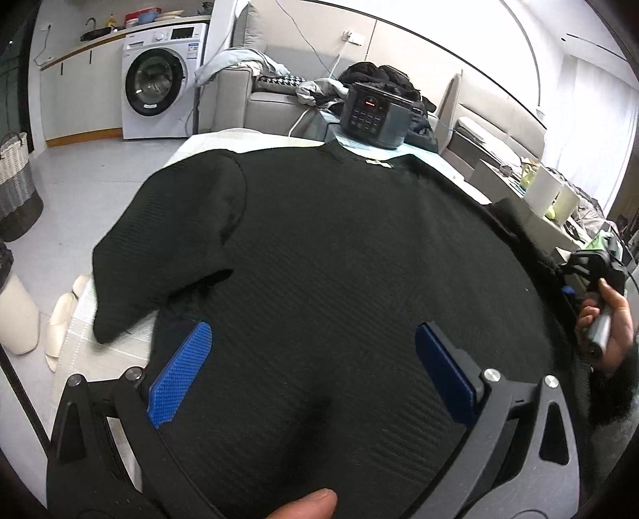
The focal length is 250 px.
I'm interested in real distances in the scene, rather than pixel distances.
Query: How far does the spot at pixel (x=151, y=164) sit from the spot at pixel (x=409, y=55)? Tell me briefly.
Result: Roughly 269.6 cm in a straight line.
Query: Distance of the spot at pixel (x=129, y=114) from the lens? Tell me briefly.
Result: 135.4 cm from the camera.
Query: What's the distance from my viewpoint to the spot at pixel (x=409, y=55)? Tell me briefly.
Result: It's 188.8 cm away.
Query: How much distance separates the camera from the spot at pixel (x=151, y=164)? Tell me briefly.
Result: 132.5 cm, roughly.
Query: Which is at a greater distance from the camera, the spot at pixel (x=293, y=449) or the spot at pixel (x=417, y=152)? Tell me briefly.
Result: Farther: the spot at pixel (x=417, y=152)
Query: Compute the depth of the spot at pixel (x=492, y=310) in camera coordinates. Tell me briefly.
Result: About 24.9 cm.
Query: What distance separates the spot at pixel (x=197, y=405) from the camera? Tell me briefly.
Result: It's 12.3 cm away.
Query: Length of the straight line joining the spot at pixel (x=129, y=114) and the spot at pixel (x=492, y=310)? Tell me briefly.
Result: It's about 238.7 cm.
